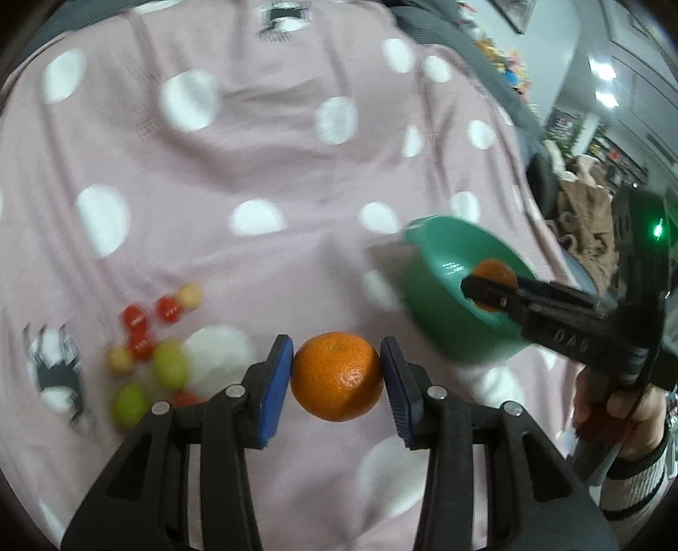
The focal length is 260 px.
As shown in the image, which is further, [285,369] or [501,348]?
[501,348]

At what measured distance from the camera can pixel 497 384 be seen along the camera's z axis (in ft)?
0.781

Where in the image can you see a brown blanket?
[585, 221]

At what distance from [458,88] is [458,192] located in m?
0.246

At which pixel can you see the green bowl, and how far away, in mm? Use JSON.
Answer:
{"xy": [445, 305], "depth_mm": 209}

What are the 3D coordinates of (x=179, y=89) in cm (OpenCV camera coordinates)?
(-16.7, -19.6, 17.8)

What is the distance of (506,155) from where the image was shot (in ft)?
1.593

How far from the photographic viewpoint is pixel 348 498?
0.436ft

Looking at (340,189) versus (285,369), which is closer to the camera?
(285,369)

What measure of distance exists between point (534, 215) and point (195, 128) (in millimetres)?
681

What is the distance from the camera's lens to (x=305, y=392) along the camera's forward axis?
0.098 meters

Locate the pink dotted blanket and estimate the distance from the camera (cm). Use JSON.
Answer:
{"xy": [254, 170], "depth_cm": 28.8}

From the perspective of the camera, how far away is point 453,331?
0.210 m

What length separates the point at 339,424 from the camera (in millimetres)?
186

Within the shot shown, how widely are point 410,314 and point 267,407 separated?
19.6 centimetres

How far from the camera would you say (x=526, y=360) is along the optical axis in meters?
0.274

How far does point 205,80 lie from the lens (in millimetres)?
190

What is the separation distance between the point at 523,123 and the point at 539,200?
40.3cm

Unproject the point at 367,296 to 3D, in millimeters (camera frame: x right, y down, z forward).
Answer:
(29, 19, 259)

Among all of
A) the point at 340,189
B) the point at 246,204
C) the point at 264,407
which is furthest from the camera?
the point at 340,189
